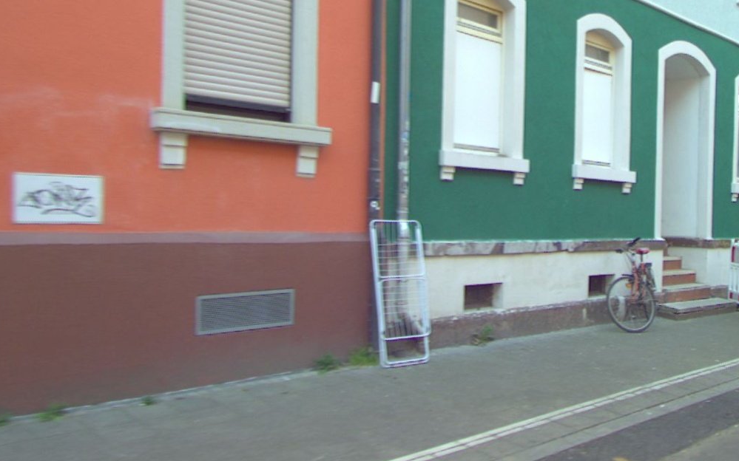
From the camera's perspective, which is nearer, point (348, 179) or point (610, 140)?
point (348, 179)

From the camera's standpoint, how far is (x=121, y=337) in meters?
5.37

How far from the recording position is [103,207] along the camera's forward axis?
17.8 feet

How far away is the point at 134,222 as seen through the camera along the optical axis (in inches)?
218

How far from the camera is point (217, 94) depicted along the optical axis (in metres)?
6.01

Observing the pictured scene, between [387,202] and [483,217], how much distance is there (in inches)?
53.7

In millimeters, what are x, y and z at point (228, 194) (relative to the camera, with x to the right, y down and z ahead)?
(-1110, -278, 5993)

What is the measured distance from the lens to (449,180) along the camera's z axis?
7.55 meters

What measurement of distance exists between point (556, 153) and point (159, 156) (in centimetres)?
492

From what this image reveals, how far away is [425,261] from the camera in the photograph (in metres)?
7.36

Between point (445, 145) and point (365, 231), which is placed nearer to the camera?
point (365, 231)

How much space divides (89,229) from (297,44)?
2283mm

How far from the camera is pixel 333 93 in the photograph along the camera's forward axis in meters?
6.61

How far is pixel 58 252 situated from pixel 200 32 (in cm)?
197

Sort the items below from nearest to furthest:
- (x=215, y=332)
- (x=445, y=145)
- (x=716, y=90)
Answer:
(x=215, y=332) → (x=445, y=145) → (x=716, y=90)

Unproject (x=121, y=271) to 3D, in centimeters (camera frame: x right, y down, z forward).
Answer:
(-172, 28, 536)

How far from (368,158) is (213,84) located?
5.20ft

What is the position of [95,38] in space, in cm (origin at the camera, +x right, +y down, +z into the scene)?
(-189, -129, 533)

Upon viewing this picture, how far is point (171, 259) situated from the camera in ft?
18.3

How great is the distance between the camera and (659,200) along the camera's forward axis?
10.3m

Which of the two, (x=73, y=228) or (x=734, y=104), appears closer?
(x=73, y=228)

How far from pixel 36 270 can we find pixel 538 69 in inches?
226

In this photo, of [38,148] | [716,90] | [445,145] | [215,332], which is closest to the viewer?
[38,148]
